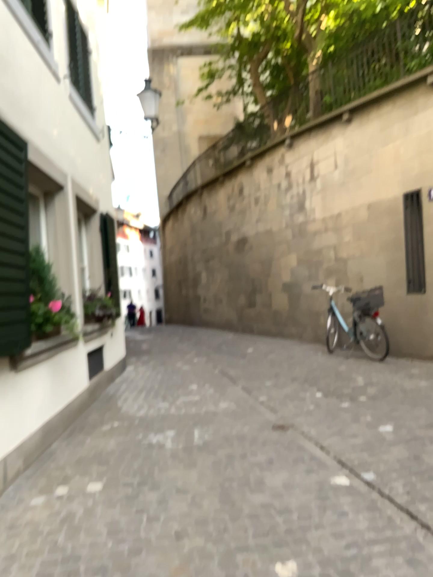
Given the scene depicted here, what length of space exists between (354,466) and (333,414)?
0.90 metres

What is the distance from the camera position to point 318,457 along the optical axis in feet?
11.2

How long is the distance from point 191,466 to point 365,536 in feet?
4.09

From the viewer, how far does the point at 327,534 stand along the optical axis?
241 centimetres

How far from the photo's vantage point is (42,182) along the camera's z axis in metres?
4.62

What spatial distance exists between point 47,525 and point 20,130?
8.29 ft

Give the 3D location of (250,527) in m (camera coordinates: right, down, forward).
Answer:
(0.18, 1.25, 2.48)

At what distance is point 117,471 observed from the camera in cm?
319

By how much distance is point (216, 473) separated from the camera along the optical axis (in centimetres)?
314

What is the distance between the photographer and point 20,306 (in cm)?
314

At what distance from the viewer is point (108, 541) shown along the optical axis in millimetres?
2385

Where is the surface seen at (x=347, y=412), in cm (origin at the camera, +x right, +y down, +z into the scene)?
(108, 106, 398)

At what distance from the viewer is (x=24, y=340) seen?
3.19m

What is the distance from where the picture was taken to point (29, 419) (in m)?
3.47

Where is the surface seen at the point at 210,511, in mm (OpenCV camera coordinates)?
(-31, 1247, 2652)

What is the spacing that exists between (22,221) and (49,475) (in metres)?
1.67
